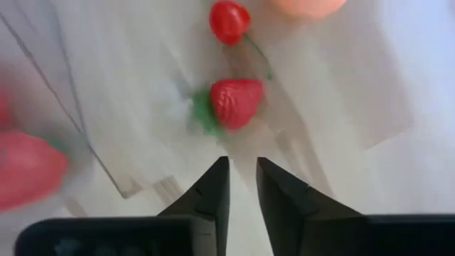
Q: What side-to-side motion aligns the claw with the red cherry at <229, 15>?
A: About 0.3 in left, I think.
Q: Give me the range from the camera to the strawberry at <236, 94>.
A: The depth is 5.6 in.
Q: Relative to the claw's center line in the wrist camera, how far up or down is the strawberry at <236, 94>?
A: Approximately 1.0 in up.
Q: Point the gripper at the red cherry at <229, 15>: going by the camera picture, up or down?
A: I'd say up.
Q: How far is the strawberry at <236, 94> laterally from where the fingertips are?
A: About 0.2 in left.
